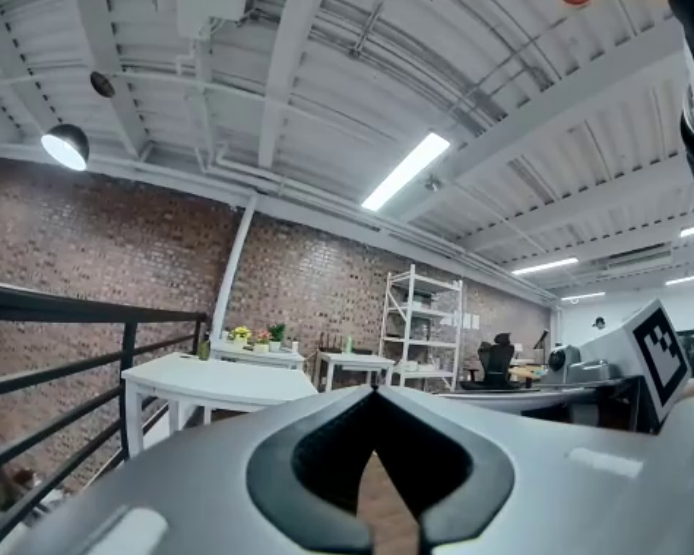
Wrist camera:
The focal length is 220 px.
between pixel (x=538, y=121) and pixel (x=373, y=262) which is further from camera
Pixel (x=373, y=262)
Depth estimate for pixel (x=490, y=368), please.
2.51m
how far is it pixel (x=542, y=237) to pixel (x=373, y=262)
3.10m
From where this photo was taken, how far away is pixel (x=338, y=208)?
2.76m
